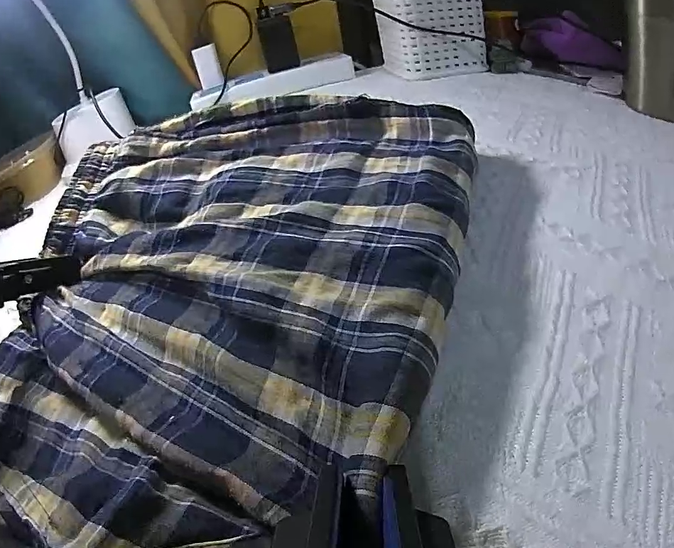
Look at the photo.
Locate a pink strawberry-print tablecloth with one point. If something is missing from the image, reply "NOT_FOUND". NOT_FOUND
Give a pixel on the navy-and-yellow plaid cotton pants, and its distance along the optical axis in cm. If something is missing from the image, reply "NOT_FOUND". (265,298), 15.6 centimeters
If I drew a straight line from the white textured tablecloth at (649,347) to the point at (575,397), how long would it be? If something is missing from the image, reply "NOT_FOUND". Approximately 4.3 centimeters
